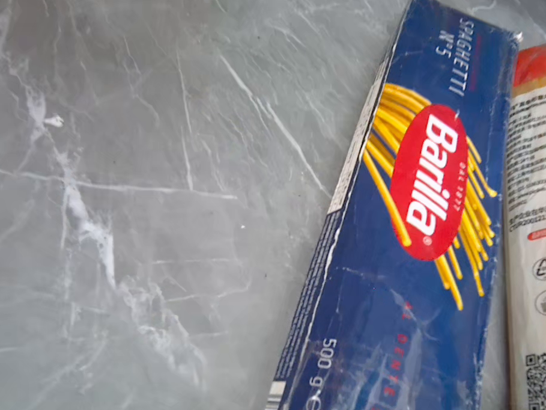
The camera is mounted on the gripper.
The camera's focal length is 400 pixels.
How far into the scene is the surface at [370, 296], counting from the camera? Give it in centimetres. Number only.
13.5
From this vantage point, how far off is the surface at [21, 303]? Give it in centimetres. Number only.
16.7
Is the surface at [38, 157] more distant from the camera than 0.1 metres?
Yes
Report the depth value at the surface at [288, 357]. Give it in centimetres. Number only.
13.7
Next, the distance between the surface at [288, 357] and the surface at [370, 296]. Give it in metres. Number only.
0.035
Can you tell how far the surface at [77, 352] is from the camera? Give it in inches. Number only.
6.3
